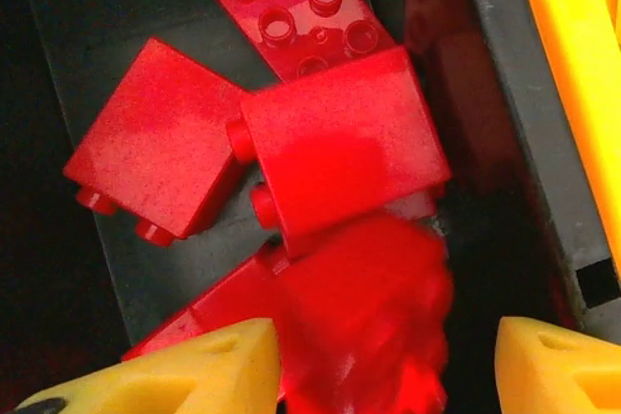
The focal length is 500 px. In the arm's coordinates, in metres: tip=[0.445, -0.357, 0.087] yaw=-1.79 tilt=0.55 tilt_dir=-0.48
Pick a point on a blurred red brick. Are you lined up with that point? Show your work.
Blurred red brick: at (360, 375)
Going straight down, the gripper lands at: (383, 337)
Error right in the image ~ -0.005 m
Error up in the image ~ -0.006 m
Image right, in the arm's axes = (cos(yaw), sin(yaw)) = (cos(-1.79), sin(-1.79)) = (-0.217, -0.976)
Image up, in the arm's axes = (-sin(yaw), cos(yaw)) = (0.976, -0.217)
Move = error right * image right + error up * image up = -0.005 * (-0.217, -0.976) + (-0.006) * (0.976, -0.217) = (-0.005, 0.006) m
Goal = tip + move = (0.445, -0.357) + (-0.005, 0.006) = (0.440, -0.351) m
Distance to move = sqrt((-0.005)**2 + 0.006**2) = 0.008 m
Lined up (within 0.02 m)? 0.008 < 0.02, so yes
